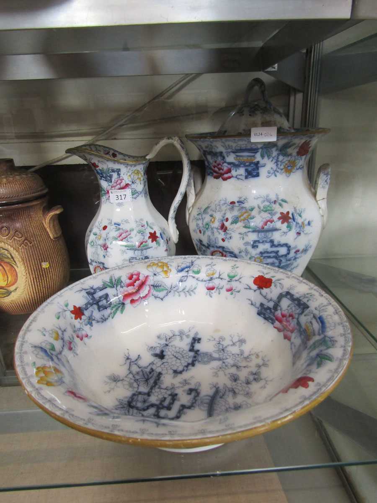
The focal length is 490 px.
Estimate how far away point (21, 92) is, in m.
0.912
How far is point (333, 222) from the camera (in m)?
0.999
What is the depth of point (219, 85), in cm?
92.6
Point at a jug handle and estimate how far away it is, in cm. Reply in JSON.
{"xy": [183, 181], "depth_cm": 81.6}
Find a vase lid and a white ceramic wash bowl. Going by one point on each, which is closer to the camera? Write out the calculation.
Vase lid: pixel (254, 113), depth ≈ 81.2 cm
White ceramic wash bowl: pixel (183, 352), depth ≈ 69.3 cm
Compare the depths: 69.3 < 81.2
Answer: white ceramic wash bowl
